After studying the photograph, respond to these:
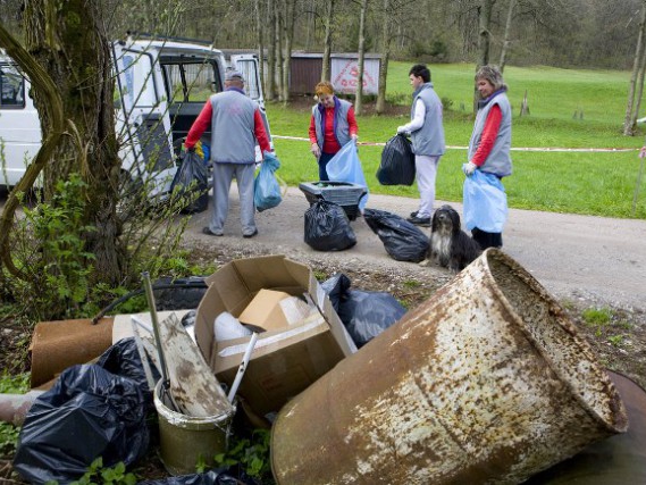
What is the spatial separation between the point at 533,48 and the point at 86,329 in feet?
136

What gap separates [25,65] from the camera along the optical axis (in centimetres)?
292

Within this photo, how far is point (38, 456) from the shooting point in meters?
2.46

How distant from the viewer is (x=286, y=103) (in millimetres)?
29202

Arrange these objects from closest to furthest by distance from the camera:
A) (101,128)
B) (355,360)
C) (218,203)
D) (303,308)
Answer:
(355,360)
(303,308)
(101,128)
(218,203)

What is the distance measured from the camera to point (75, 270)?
3.86 meters

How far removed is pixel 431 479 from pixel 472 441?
0.70 ft

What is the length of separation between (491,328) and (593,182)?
435 inches

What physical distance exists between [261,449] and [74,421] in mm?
816

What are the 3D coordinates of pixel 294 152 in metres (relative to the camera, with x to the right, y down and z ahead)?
(-0.74, -2.33, 15.68)

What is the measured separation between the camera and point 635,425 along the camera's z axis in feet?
7.08

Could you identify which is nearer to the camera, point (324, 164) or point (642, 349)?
point (642, 349)

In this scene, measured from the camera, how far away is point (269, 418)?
2888 millimetres

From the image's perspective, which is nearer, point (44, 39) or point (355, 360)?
point (355, 360)

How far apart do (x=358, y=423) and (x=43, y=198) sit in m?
2.94

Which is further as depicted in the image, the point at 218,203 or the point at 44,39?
the point at 218,203

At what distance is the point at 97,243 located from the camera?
13.3 feet

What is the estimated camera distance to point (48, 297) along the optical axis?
3905 mm

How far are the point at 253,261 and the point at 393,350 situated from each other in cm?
147

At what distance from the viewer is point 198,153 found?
6.76 metres

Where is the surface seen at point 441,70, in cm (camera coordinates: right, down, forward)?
(931, -1352, 4754)

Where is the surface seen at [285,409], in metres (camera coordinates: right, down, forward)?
(-0.16, 0.71, 2.55)

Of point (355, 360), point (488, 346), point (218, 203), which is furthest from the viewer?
point (218, 203)
